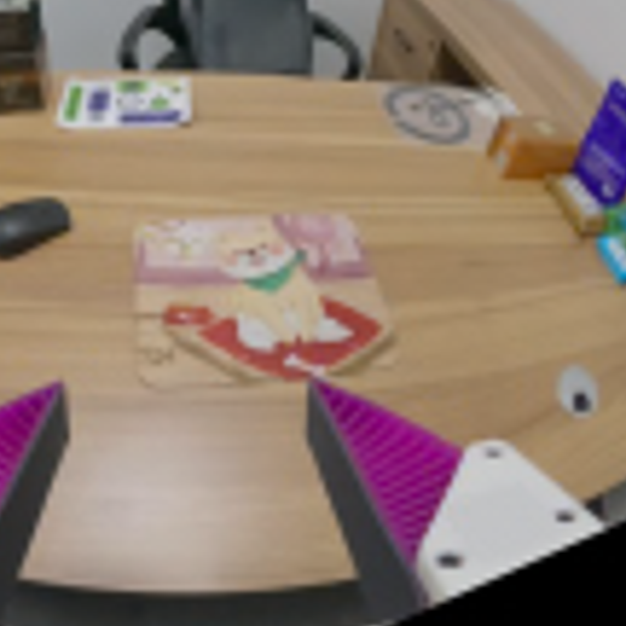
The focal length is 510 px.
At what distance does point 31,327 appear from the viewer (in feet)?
1.437

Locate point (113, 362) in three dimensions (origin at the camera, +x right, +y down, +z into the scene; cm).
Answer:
(-18.0, 5.0, 44.3)

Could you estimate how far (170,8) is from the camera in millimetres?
1207

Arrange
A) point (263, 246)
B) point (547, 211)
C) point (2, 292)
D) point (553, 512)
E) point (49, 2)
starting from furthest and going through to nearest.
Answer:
point (49, 2) > point (547, 211) > point (263, 246) > point (2, 292) > point (553, 512)

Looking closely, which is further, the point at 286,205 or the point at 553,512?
the point at 286,205

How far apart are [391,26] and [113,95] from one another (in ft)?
3.530

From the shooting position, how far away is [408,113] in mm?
791

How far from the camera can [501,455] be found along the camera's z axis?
0.384 feet

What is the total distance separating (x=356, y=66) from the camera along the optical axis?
1230 millimetres

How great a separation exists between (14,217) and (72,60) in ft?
5.203

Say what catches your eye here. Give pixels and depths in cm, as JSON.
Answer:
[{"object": "dark mouse", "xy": [26, 228], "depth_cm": 46.9}, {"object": "purple box", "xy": [617, 136], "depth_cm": 68.9}, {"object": "wooden cabinet", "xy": [472, 43], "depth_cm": 105.3}]

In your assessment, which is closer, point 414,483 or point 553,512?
point 553,512

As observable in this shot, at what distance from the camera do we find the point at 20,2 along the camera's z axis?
492 mm

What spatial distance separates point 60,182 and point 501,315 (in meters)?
0.561

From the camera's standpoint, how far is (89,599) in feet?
2.899

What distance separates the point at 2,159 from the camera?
55.1 centimetres

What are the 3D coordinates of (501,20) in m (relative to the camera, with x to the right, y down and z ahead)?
(0.606, -0.794, 1.236)

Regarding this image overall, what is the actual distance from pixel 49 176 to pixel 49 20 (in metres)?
1.450
